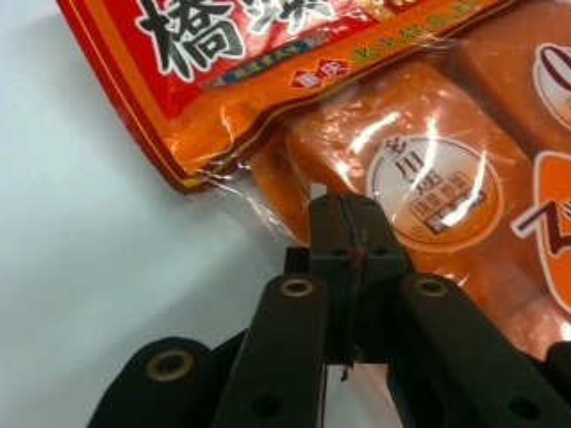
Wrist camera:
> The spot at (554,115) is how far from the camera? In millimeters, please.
I'd say 116 millimeters.
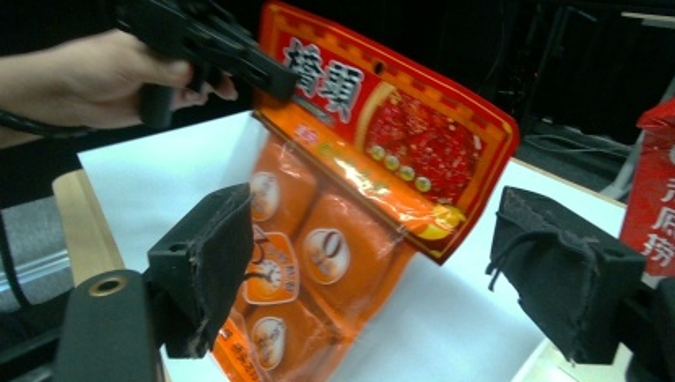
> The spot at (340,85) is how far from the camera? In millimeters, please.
I'd say 227 millimeters.
